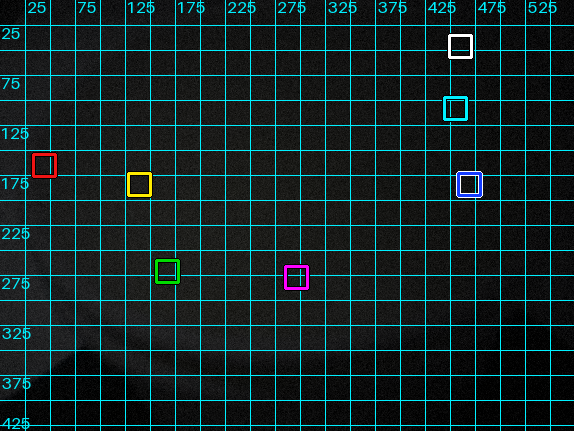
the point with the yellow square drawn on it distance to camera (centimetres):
10
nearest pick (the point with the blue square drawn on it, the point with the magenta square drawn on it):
point with the blue square drawn on it
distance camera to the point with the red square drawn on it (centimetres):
8
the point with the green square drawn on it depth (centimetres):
11
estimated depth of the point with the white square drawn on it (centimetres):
9
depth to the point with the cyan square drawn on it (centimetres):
10
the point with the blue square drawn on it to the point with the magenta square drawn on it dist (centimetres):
6
